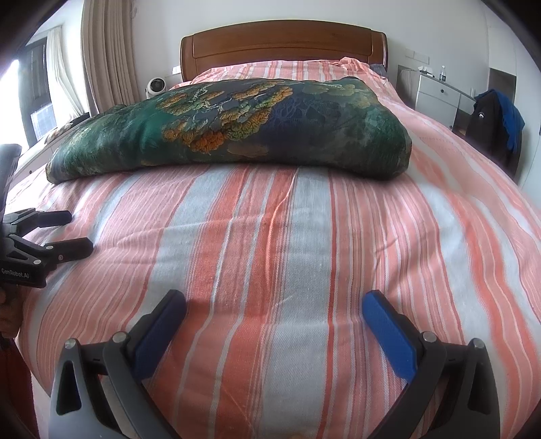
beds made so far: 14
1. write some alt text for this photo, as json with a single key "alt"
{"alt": "a bedroom seen from a gripper camera, with a striped bedspread and a dark green floral bundle lying across the bed"}
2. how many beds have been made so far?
14 beds
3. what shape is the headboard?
it's a wide rectangle with rounded top corners.
4. Can you estimate how far the point at (x=181, y=170) is from the spot @ (x=156, y=86)? (Unit: mm)
Around 2281 mm
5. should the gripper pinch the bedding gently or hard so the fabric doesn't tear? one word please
gently
